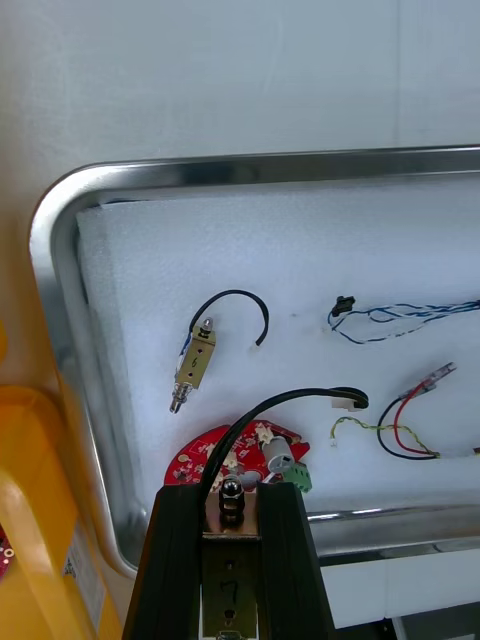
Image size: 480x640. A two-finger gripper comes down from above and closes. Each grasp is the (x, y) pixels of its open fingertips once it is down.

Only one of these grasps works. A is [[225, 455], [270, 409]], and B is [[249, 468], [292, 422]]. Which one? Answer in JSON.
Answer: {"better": "B", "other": "misses"}

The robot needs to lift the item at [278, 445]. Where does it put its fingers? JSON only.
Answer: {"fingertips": [[255, 460], [294, 433]]}

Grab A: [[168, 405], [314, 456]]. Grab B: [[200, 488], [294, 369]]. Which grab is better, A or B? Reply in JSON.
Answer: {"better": "A", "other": "off_balance"}

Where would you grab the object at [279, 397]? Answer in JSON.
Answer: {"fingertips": [[293, 420], [328, 353]]}

